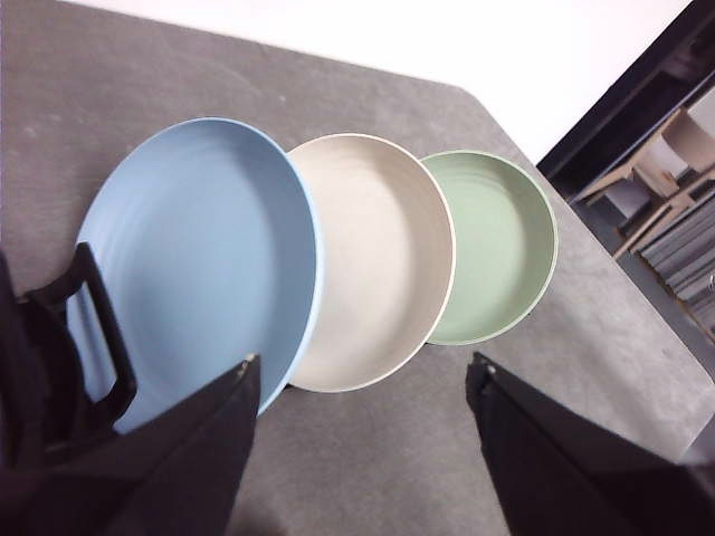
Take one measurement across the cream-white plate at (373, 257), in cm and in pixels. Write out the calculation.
True size ≈ 18.7 cm
Edge pixels: (371, 136), (372, 383)
Size in pixels = √((372 − 371)² + (383 − 136)²) = 247 px
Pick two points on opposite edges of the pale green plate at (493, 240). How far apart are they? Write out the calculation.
True size ≈ 18.5 cm
Edge pixels: (488, 155), (493, 338)
Size in pixels = √((493 − 488)² + (338 − 155)²) = 183 px
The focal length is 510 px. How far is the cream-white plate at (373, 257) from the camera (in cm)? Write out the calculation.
Depth = focal length × true size ÷ size in pixels = 510 × 18.7 ÷ 247 = 38.6 cm
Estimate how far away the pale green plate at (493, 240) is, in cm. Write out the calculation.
Depth = focal length × true size ÷ size in pixels = 510 × 18.5 ÷ 183 = 51.6 cm
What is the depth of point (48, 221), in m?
0.411
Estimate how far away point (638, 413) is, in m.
0.672
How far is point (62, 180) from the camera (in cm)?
43.9
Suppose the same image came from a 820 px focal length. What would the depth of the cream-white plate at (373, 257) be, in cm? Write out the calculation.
Depth = focal length × true size ÷ size in pixels = 820 × 18.7 ÷ 247 = 62.1 cm
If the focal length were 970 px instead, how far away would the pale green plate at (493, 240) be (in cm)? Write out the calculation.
Depth = focal length × true size ÷ size in pixels = 970 × 18.5 ÷ 183 = 98.1 cm
